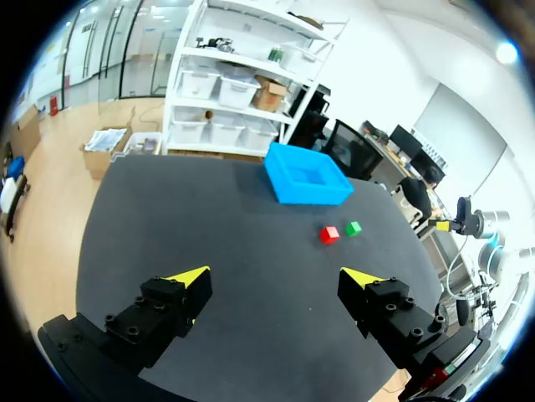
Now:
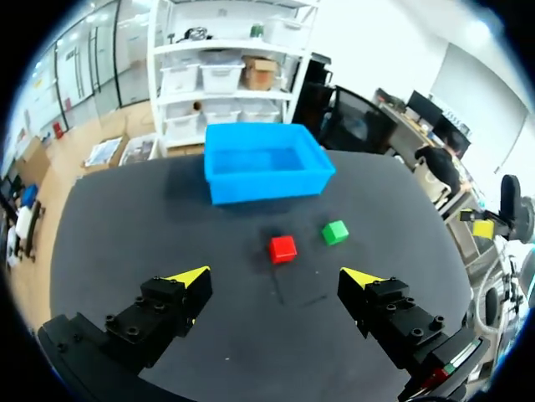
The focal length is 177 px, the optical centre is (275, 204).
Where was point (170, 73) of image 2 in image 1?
[191, 76]
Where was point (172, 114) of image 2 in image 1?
[179, 117]
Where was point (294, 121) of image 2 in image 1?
[291, 144]
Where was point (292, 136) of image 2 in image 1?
[319, 162]
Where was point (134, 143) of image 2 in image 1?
[136, 138]
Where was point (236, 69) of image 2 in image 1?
[253, 88]
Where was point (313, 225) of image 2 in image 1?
[339, 223]
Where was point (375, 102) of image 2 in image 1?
[361, 133]
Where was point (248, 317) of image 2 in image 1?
[318, 277]
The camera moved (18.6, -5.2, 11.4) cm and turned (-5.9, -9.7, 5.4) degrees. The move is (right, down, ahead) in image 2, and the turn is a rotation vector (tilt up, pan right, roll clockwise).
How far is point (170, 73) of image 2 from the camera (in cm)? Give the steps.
Same point in image 1: (191, 76)
Lens distortion: too large to triangulate
Depth ≈ 81.2 cm
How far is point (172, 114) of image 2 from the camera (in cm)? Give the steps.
Same point in image 1: (179, 117)
Lens distortion: too large to triangulate
Depth ≈ 113.8 cm
